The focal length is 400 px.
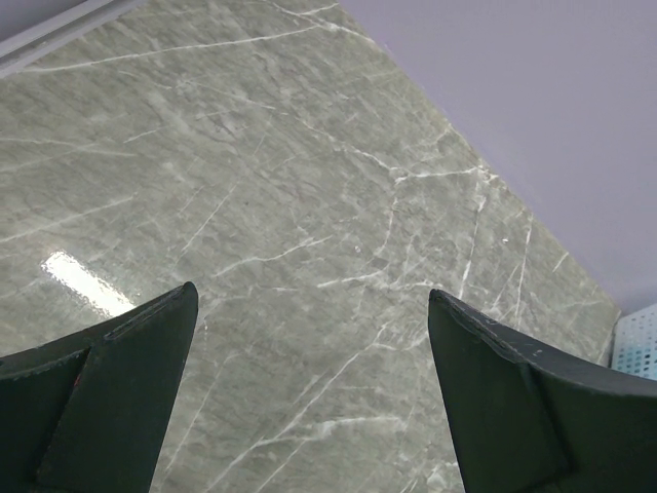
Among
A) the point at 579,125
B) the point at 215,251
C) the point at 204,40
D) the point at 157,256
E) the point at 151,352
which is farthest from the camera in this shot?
the point at 579,125

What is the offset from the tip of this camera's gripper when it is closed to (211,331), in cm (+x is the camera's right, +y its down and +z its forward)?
(-9.1, 5.1, 18.7)

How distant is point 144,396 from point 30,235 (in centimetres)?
25.4

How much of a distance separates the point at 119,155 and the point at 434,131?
1.305 feet

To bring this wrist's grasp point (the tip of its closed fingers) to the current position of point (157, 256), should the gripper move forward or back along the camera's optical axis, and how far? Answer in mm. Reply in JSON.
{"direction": "forward", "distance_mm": 182}

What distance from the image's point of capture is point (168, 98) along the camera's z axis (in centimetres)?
37.5

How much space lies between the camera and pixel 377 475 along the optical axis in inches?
14.69

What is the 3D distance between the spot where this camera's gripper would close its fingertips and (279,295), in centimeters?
23.1

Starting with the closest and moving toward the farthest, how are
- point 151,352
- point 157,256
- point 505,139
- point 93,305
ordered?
point 151,352
point 93,305
point 157,256
point 505,139

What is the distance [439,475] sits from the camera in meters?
0.406

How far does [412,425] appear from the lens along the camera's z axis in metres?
0.406

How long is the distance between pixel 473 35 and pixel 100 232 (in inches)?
18.44

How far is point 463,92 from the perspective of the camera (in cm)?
54.3

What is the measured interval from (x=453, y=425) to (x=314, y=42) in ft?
1.580

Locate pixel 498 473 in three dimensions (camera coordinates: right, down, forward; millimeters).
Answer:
(38, 50, 88)

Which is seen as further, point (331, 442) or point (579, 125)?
point (579, 125)

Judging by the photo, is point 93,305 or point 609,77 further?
point 609,77

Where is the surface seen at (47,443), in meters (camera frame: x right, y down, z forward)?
(-0.050, 0.035, 0.071)

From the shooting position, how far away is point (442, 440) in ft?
1.379

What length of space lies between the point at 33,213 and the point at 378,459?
36.0 centimetres

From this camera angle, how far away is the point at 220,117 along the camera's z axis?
1.298ft

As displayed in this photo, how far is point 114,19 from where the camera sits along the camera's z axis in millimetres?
372

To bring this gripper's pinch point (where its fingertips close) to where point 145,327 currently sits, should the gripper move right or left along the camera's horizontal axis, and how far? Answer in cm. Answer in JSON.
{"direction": "left", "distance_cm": 4.3}

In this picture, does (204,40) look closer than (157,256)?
No

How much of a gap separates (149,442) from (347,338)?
29.7 cm

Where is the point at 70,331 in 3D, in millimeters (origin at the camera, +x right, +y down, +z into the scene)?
(-186, 59, 288)

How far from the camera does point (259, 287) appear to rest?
0.368 metres
